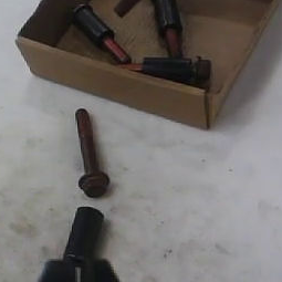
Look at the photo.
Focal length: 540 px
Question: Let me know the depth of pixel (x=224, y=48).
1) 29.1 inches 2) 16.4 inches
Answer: 2

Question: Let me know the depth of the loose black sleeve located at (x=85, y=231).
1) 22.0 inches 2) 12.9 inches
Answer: 2

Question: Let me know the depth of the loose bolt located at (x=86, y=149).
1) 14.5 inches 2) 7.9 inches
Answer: 1

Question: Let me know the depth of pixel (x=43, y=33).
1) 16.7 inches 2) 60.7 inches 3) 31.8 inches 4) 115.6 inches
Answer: 1

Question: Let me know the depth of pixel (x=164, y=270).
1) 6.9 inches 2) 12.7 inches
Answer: 2

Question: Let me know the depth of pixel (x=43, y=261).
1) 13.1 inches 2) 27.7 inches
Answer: 1

